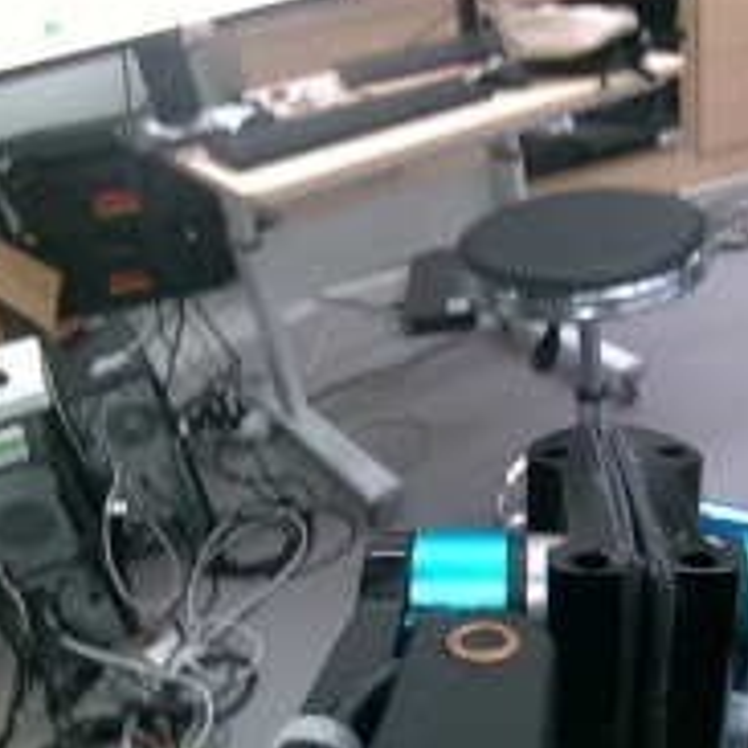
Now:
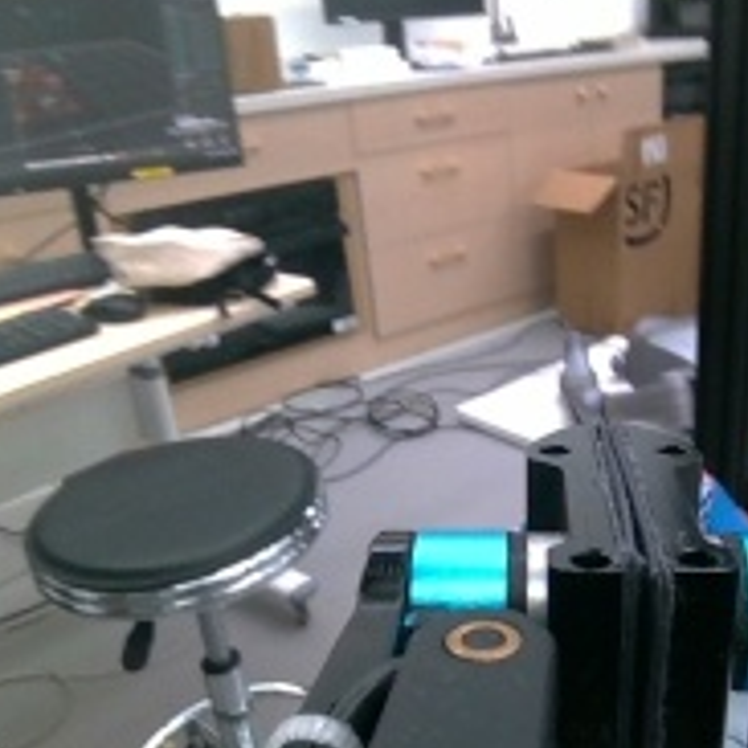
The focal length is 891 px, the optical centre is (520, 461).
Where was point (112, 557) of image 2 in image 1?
[529, 266]
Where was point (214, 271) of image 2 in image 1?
[596, 44]
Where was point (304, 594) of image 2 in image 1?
[635, 375]
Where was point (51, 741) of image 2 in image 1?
[417, 470]
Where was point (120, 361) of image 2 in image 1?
[511, 125]
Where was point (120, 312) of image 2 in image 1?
[511, 80]
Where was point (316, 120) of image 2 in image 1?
out of view
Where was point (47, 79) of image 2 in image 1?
out of view
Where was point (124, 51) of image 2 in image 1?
out of view
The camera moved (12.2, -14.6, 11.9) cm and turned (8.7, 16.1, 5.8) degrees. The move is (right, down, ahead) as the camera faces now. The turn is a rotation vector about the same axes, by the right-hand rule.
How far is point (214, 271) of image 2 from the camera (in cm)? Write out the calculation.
Same point in image 1: (596, 44)
Lens distortion: small
Without the rotation = (596, 44) rotated by (-8.7, -16.1, -5.8) degrees = (311, 200)
Parallax in x = 311 − 214 = 97 px
Pixels from centre = 311 − 520 = -209 px
Depth = (focal length × move right − pixels from centre × move ahead) ÷ parallax = (891 × 12.2 − (-209) × 11.9) ÷ 97 = (10870.2 − (-2487.1)) ÷ 97 = 13357.3 ÷ 97 = 137.7 cm
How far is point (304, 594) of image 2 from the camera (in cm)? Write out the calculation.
Same point in image 1: (635, 375)
Lens distortion: small
Without the rotation = (635, 375) rotated by (-8.7, -16.1, -5.8) degrees = (380, 513)
Parallax in y = 513 − 594 = -81 px
Pixels from centre = 513 − 461 = 52 px
Depth = (focal length × move down − pixels from centre × move ahead) ÷ parallax = (891 × (-14.6) − 52 × 11.9) ÷ (-81) = (-13008.6 − 618.8) ÷ (-81) = -13627.4 ÷ (-81) = 168.2 cm
